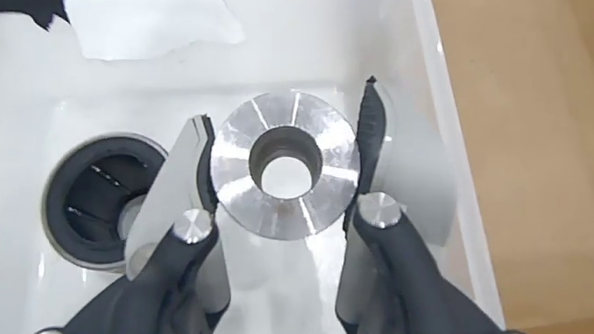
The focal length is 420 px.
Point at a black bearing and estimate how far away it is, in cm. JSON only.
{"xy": [93, 198], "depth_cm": 18.0}
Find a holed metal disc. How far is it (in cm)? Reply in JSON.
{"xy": [326, 138], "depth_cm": 11.1}
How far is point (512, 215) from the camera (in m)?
0.231
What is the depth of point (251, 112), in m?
0.112
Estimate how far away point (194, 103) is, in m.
0.246
